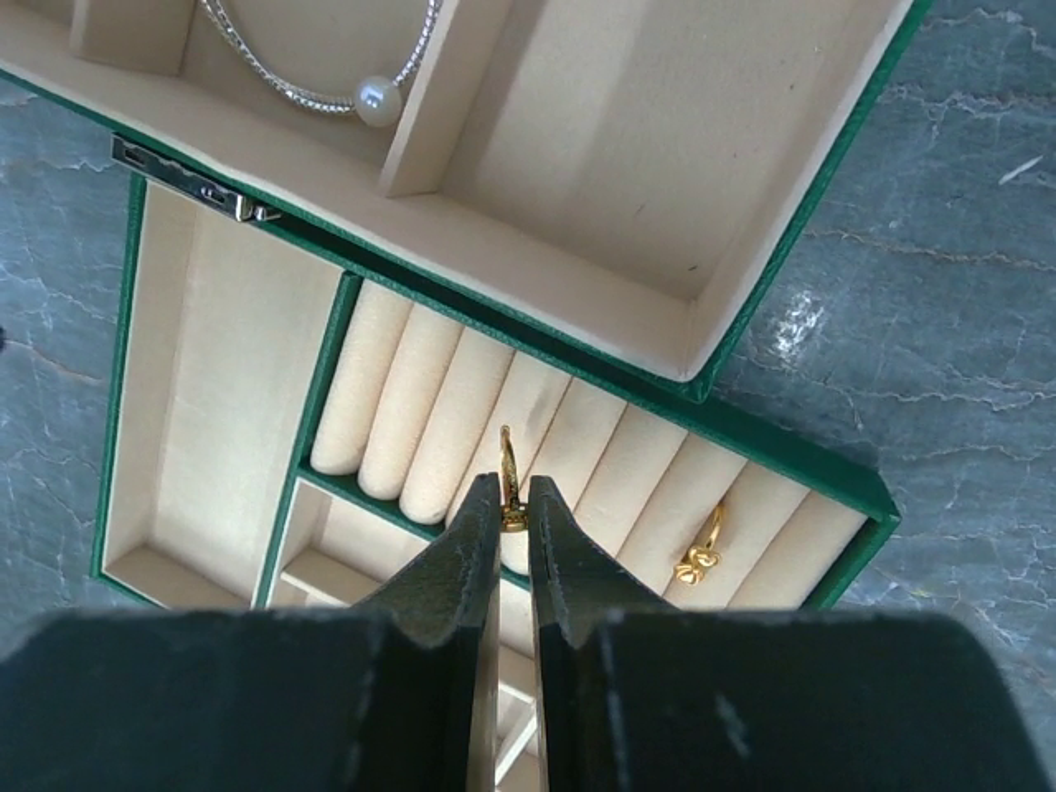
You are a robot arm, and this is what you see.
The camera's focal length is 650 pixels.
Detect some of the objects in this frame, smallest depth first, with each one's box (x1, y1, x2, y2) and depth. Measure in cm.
silver pearl bracelet: [200, 0, 442, 127], 15.3 cm
green jewelry box: [0, 0, 929, 401], 15.8 cm
green jewelry box: [92, 177, 898, 607], 20.5 cm

